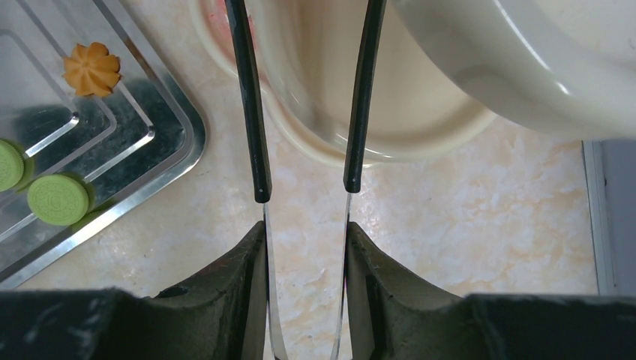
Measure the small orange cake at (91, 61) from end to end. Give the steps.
Real size ~ 4.1 cm
Endpoints: (90, 93), (92, 42)
Size in the image = sqrt((92 - 90)**2 + (93 - 42)**2) = 51 px
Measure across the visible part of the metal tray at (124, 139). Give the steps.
Real size ~ 15.6 cm
Endpoints: (17, 144), (203, 144)
Size in the image = 203 - 17 = 186 px
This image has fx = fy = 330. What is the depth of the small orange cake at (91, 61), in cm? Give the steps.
Distance from the camera = focal length * real size / size in the image = 330 * 4.1 / 51 = 26.5 cm
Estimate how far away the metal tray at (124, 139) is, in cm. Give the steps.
Distance from the camera = focal length * real size / size in the image = 330 * 15.6 / 186 = 27.7 cm
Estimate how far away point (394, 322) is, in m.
0.058
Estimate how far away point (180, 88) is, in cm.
27.1
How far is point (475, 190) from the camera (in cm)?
32.0
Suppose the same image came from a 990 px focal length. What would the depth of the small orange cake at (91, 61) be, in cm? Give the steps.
Distance from the camera = focal length * real size / size in the image = 990 * 4.1 / 51 = 79.6 cm
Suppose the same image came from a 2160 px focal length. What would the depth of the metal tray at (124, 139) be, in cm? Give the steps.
Distance from the camera = focal length * real size / size in the image = 2160 * 15.6 / 186 = 181.2 cm
